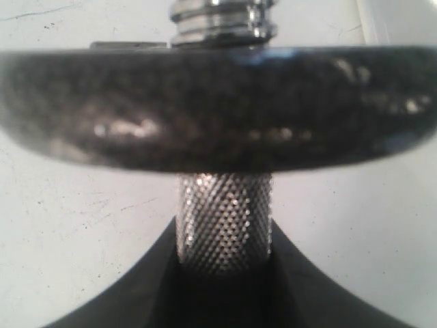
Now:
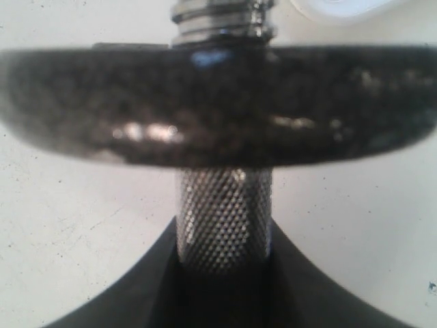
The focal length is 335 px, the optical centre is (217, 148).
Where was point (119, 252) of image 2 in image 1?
[142, 240]
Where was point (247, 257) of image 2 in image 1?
moved
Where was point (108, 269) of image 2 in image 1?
[127, 253]
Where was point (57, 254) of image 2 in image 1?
[82, 224]
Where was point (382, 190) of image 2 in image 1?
[401, 256]
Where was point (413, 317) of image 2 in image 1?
out of view
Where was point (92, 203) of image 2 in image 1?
[130, 185]
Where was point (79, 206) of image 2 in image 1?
[117, 184]
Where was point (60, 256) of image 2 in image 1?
[84, 227]
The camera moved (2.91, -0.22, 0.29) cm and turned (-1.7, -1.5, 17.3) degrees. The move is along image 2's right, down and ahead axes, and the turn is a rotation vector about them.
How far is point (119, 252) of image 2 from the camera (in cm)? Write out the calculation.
In image 1: (142, 240)
Lens distortion: small
Corrected for the turn = (142, 240) rotated by (1.7, 1.5, -17.3) degrees = (180, 246)
Disparity in x = 180 − 119 = 61 px
Pixels from centre = 180 − 217 = -37 px
Depth = (focal length × move right − pixels from centre × move ahead) / disparity = (335 × 2.91 − (-37) × 0.29) / 61 = (974.85 − (-10.73)) / 61 = 985.58 / 61 = 16.2 cm
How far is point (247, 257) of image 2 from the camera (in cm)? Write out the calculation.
In image 1: it moved, so can't triangulate
Depth ≈ 8.4 cm
